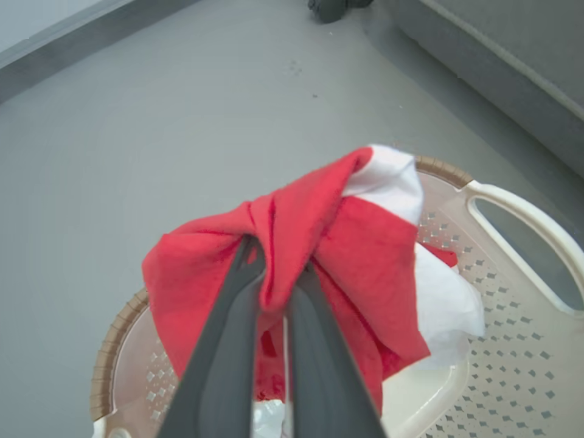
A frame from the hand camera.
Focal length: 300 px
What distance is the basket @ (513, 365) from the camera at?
It's 26.6 centimeters away.
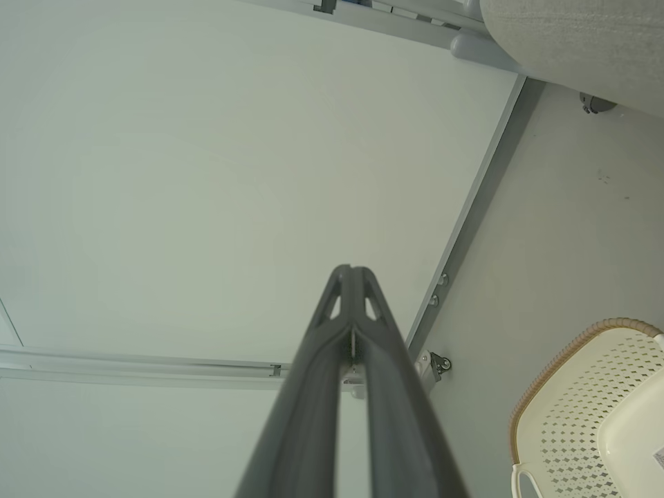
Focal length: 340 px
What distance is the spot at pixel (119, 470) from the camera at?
It's 79.1 centimeters away.
